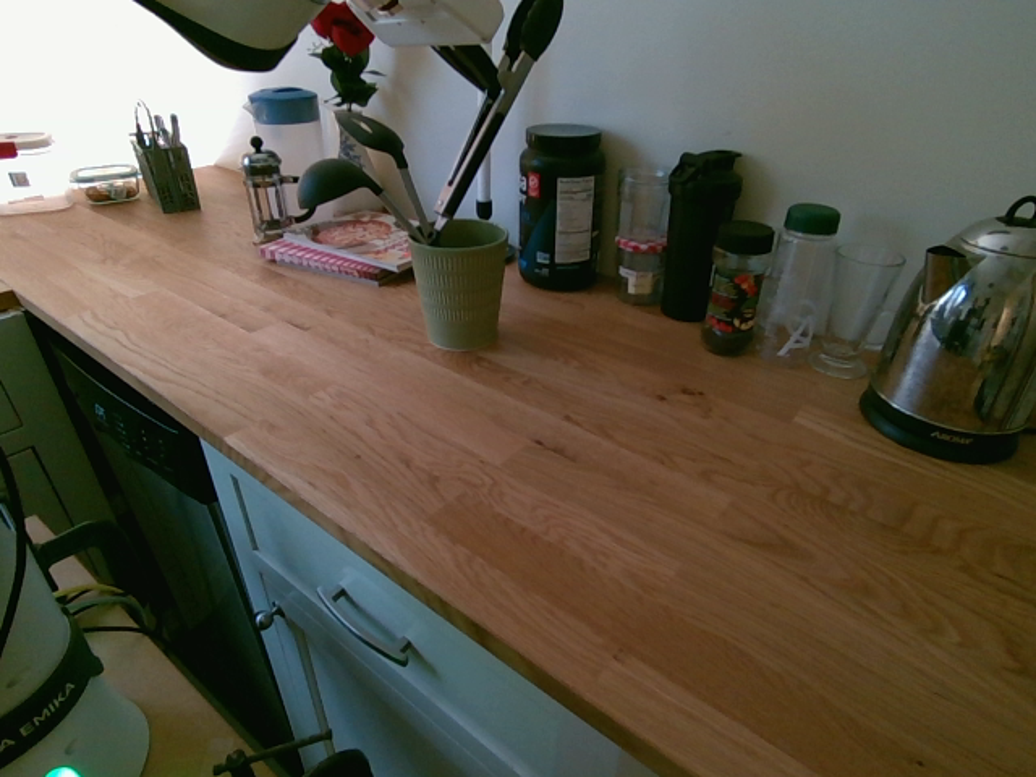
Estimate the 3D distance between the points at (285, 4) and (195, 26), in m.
0.073
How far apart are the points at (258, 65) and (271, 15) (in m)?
0.048
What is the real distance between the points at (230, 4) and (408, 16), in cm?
19.9
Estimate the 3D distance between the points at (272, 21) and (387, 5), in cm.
14.9
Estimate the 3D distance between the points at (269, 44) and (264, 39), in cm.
0.6
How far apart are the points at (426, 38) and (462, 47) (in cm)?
3.8
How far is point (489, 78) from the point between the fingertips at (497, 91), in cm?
2.7
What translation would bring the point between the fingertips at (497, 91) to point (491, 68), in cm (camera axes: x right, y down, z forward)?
-0.6, -1.2, -2.9
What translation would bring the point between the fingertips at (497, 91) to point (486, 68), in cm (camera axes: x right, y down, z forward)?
-1.1, -0.9, -3.4
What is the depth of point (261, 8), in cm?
49.4
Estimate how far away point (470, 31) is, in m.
0.589
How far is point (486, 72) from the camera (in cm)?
70.5
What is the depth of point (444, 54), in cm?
68.8
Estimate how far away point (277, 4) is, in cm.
49.4
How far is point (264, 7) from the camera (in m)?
0.494
